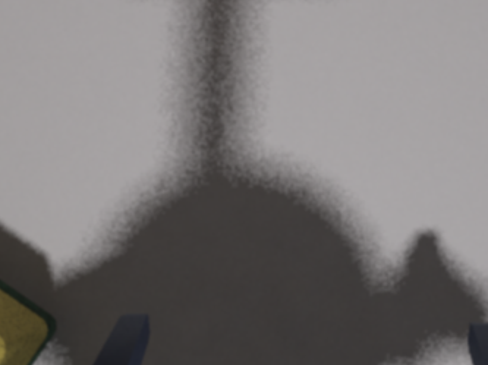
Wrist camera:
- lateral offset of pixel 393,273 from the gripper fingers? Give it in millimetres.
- 23 millimetres right.
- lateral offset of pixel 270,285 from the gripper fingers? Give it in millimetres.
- 10 millimetres left.
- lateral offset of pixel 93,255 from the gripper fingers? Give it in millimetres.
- 58 millimetres left.
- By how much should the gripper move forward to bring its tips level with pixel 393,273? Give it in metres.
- Approximately 0.04 metres.
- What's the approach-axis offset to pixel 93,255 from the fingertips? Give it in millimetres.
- Approximately 34 millimetres.
